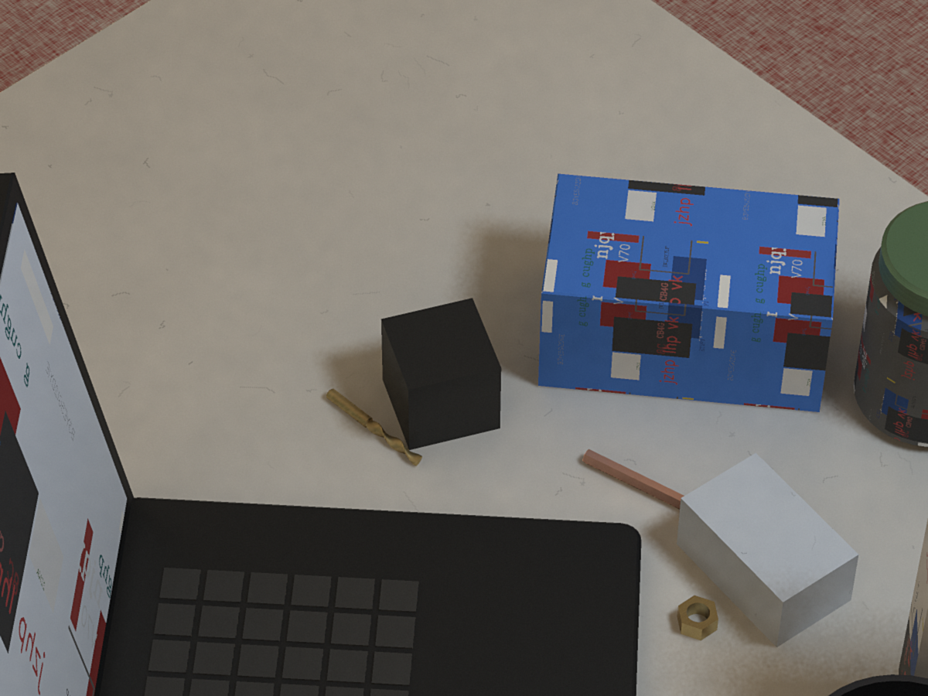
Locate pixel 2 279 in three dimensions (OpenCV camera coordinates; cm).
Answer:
(-17.8, -2.6, 121.1)

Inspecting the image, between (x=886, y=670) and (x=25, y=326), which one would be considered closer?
(x=25, y=326)

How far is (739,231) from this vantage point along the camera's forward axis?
1420mm

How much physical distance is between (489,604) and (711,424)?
0.150m

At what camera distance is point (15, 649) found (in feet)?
3.955

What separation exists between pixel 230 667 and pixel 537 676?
13.0cm

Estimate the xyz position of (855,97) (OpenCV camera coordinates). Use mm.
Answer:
(305, -195, 2442)

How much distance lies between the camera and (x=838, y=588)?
1355 millimetres

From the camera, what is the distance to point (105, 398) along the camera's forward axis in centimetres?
144.2

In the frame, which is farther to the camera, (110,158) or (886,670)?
(110,158)

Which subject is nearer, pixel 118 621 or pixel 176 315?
pixel 118 621

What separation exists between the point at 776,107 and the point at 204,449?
350 millimetres

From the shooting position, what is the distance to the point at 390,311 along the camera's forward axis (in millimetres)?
1477

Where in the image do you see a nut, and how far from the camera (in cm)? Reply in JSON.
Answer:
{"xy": [699, 609], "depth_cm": 136.2}

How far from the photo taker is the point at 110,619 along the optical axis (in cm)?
134.6

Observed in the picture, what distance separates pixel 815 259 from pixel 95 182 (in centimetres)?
36.1

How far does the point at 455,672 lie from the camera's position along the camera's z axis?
1.331 m

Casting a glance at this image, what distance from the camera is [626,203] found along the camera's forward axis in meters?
1.432
